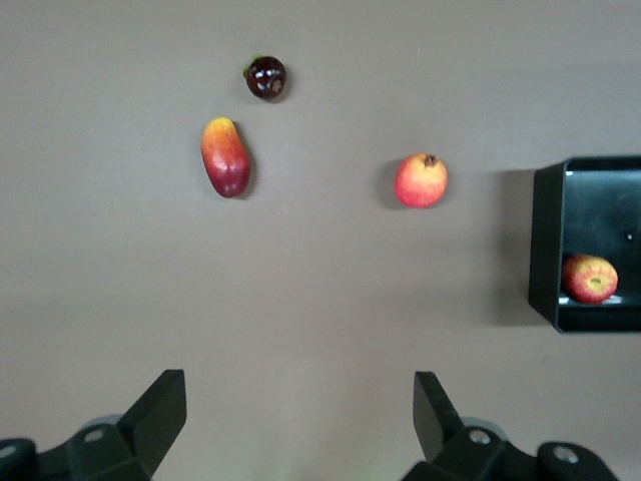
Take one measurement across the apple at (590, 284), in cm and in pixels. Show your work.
Actual size ≈ 7.1 cm
Edges: (590, 256), (590, 304)
Size in the image = 304 - 256 = 48 px
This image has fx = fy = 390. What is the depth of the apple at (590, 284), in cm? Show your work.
Depth = focal length · actual size / size in the image = 390 · 7.1 / 48 = 57.7 cm
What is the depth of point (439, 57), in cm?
59.1
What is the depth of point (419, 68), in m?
0.59
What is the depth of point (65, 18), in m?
0.62
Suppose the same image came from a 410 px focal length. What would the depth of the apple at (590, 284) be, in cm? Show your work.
Depth = focal length · actual size / size in the image = 410 · 7.1 / 48 = 60.6 cm
